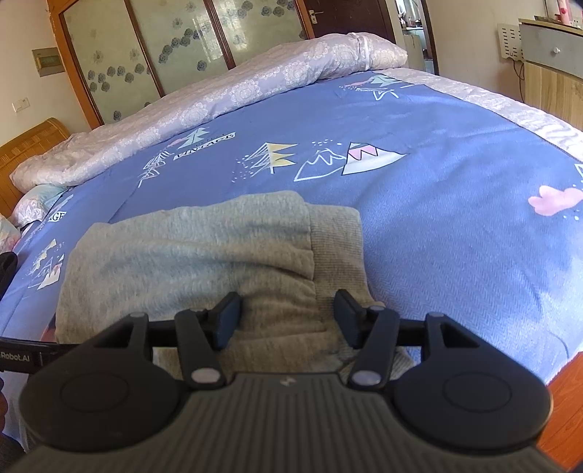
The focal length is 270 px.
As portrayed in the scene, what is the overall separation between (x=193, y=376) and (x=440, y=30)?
2340mm

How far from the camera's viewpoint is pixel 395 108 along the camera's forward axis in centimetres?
48.8

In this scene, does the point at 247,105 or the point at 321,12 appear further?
the point at 321,12

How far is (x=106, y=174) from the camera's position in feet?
2.756

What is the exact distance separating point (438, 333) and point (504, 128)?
0.450 metres

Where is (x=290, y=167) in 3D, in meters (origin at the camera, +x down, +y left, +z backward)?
(-0.103, -0.004, -0.411)

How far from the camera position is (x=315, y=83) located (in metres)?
0.860

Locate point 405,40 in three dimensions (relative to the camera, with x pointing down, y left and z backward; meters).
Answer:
(-2.057, -1.245, -2.132)

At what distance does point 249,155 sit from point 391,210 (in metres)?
0.326

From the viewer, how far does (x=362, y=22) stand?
76.54 inches

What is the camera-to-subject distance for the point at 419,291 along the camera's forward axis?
0.608 ft

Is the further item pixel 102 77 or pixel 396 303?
pixel 102 77

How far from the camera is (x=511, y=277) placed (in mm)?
160

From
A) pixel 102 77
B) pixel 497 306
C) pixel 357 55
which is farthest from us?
pixel 102 77

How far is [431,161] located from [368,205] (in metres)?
0.122

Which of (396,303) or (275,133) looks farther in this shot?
(275,133)

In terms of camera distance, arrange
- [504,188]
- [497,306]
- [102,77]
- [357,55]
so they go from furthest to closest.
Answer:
[102,77]
[357,55]
[504,188]
[497,306]

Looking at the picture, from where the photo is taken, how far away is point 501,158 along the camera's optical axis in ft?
0.880

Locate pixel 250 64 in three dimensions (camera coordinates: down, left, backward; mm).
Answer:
(-866, 189, -1186)

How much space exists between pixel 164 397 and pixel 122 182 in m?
0.790

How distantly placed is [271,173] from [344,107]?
302 millimetres

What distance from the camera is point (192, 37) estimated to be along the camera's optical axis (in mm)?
1688

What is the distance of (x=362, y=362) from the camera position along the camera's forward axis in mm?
63
